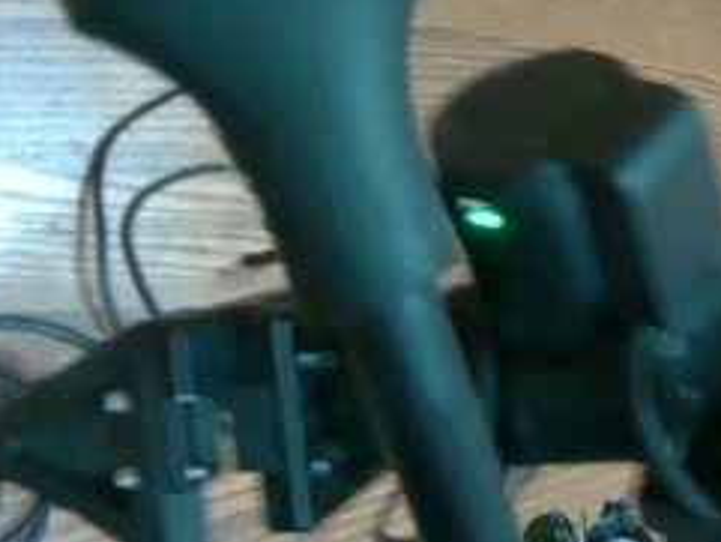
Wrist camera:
Out of the point at (x=100, y=127) and the point at (x=175, y=327), which one is the farther away?
point at (x=100, y=127)
Checking: how far is the point at (x=596, y=411) from my camera right now? [m] Roughly is fine.
0.27
Is the point at (x=384, y=519) out past 0.38 m from the camera? True or false?
True.
does the point at (x=139, y=276) sit closer to the lens than the point at (x=584, y=327) does
True or false?
False.
What's the camera's distance to the point at (x=537, y=372)? [m] Roughly is fine.
0.28
What is the direct line distance between the point at (x=384, y=519) and the point at (x=584, y=327)? [m] Roughly is fine.
0.39
How far does the point at (x=596, y=411) sit from the point at (x=100, y=127)? [m] Roughly is fine.
0.37
